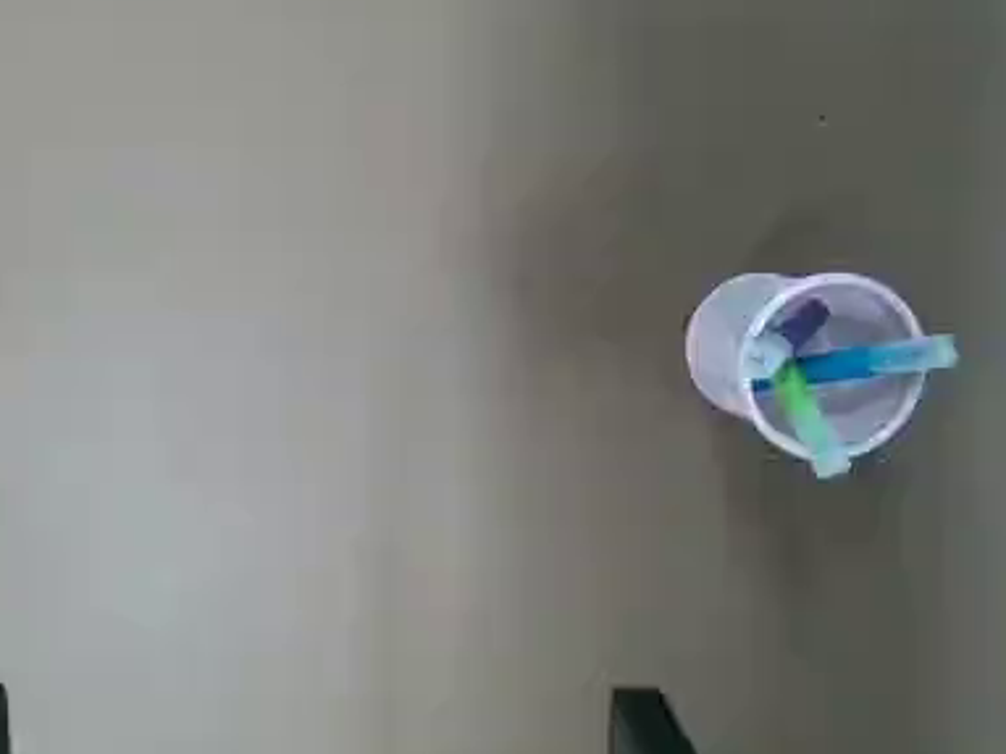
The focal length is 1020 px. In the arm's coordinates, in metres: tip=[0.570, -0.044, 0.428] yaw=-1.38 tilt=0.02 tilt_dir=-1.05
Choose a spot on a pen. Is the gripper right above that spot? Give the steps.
Pen: pixel (852, 361)
Going straight down, the gripper lands at: (353, 370)
Gap right in the image ≈ 0.246 m
Gap up in the image ≈ 0.013 m
Image right, in the arm's axes = (cos(yaw), sin(yaw)) = (cos(-1.38), sin(-1.38)) = (0.190, -0.982)
Image up, in the arm's axes = (-sin(yaw), cos(yaw)) = (0.982, 0.190)
Move = gap right × image right + gap up × image up = 0.246 × (0.190, -0.982) + 0.013 × (0.982, 0.190) = (0.060, -0.239) m
New position = tip + move = (0.570, -0.044) + (0.060, -0.239) = (0.630, -0.283) m
Length of the move = √(0.060² + (-0.239)²) = 0.246 m
Lined up (within 0.02 m)? 0.246 ≥ 0.02, so no
